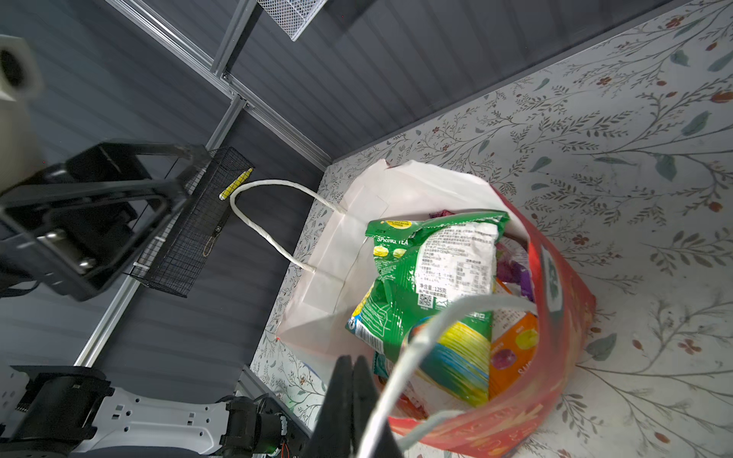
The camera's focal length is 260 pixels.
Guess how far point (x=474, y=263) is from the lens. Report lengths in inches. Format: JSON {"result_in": 7.3}
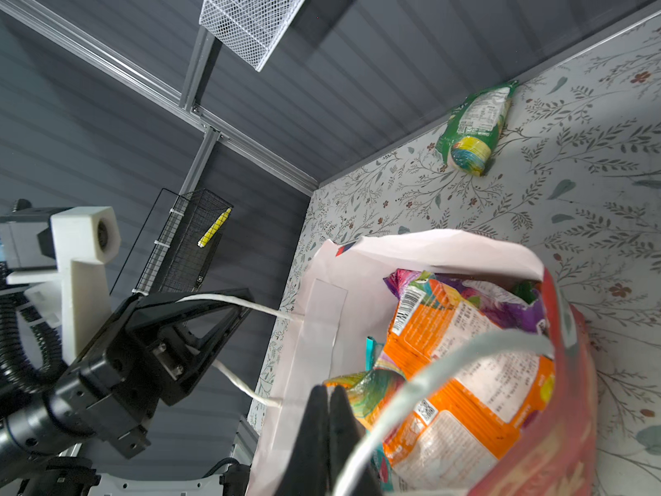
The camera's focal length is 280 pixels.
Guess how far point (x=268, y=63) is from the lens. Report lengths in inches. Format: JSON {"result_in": 23.7}
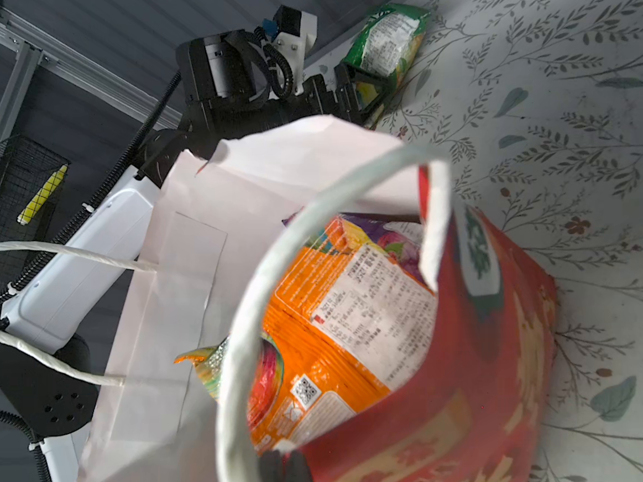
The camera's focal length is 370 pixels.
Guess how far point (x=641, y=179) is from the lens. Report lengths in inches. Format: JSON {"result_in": 11.7}
